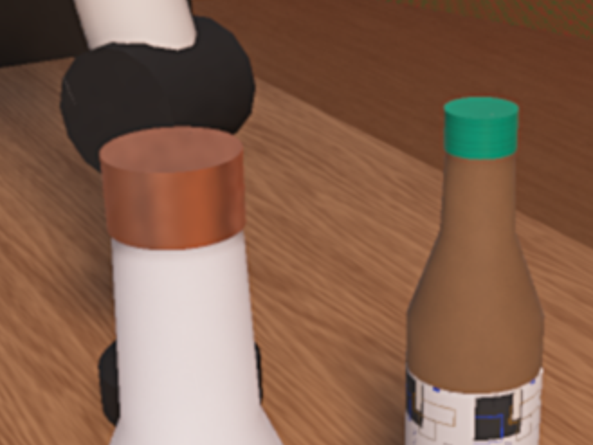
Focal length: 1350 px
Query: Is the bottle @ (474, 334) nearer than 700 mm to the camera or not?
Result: yes
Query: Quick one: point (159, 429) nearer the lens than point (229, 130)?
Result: yes
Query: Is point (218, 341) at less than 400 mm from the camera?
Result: yes
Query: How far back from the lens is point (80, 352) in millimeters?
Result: 863
